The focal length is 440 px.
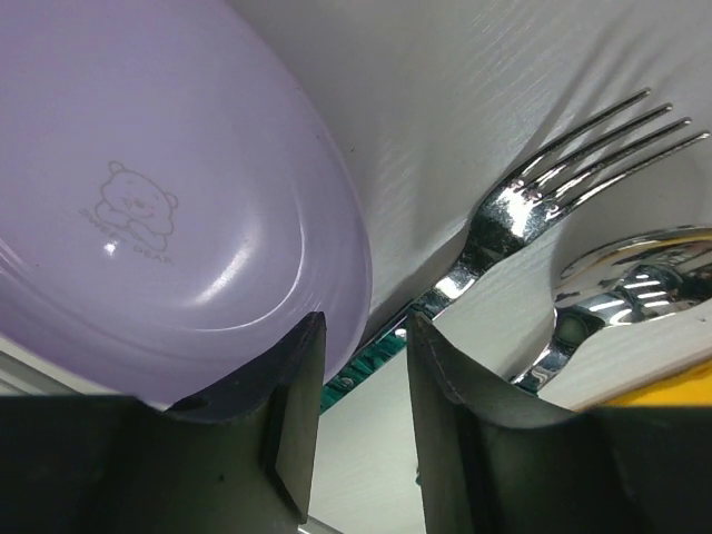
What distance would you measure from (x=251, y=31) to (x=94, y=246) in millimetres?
116

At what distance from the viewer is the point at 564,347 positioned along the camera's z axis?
0.556ft

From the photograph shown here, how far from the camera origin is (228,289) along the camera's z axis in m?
0.189

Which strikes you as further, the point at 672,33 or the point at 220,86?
the point at 220,86

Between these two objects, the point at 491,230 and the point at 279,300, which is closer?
the point at 491,230

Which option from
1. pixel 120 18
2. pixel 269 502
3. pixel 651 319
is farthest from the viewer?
pixel 651 319

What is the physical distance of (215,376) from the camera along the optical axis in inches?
8.23

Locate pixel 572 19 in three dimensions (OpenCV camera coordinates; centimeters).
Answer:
(5.1, -6.1, 10.5)

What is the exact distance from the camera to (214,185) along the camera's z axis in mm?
154

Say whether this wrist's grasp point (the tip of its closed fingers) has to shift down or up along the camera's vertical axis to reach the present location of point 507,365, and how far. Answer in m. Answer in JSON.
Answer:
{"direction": "down", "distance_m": 0.023}

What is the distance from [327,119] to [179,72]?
47 mm

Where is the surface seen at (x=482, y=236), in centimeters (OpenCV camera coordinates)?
(4.0, -1.1, 14.6)

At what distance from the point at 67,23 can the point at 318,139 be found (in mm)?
80

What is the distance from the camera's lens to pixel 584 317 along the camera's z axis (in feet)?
0.504

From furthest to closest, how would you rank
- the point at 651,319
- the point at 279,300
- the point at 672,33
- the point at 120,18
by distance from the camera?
the point at 279,300 > the point at 651,319 > the point at 120,18 > the point at 672,33

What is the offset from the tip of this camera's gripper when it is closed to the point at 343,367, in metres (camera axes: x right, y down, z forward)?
(-0.009, 0.026, 0.047)

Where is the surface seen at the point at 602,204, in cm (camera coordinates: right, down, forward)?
(7.4, -2.0, 13.2)

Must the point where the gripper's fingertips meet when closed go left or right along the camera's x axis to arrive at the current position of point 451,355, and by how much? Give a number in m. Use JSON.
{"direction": "right", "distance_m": 0.020}

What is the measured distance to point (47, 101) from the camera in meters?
0.139

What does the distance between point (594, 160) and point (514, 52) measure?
3.9 centimetres

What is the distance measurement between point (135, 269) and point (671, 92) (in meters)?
0.199

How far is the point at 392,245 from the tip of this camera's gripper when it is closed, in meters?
0.030

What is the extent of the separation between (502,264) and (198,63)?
118mm

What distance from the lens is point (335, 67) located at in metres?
0.123

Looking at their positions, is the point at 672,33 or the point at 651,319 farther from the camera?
the point at 651,319

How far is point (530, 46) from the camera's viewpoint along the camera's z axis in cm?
11.0

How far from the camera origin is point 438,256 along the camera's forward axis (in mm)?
156
